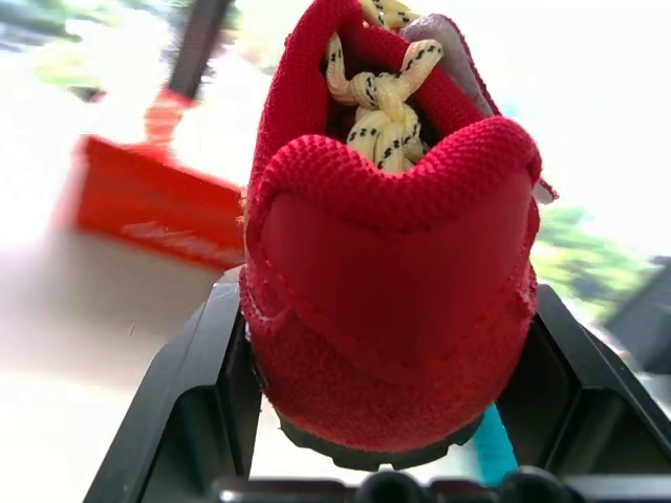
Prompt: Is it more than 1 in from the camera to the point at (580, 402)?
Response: Yes.

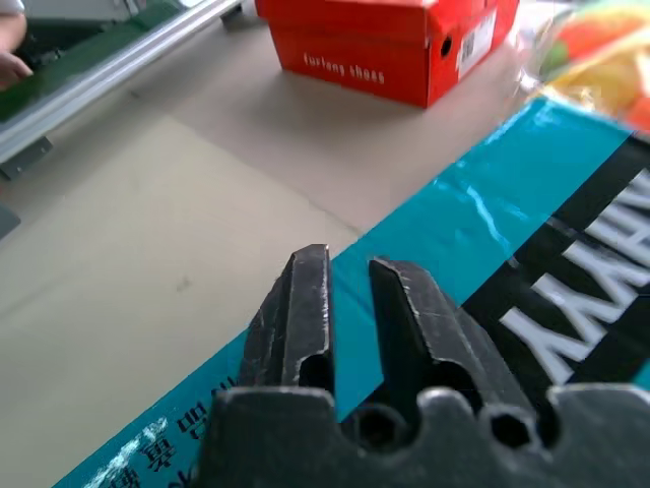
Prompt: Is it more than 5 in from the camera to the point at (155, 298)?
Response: Yes.

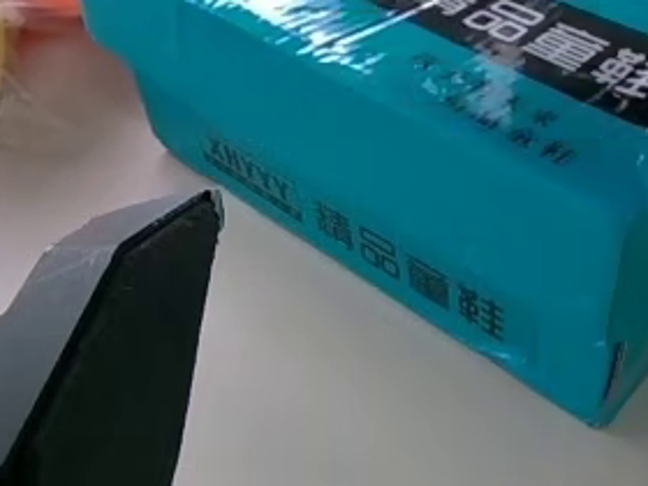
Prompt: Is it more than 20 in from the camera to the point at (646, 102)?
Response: No.

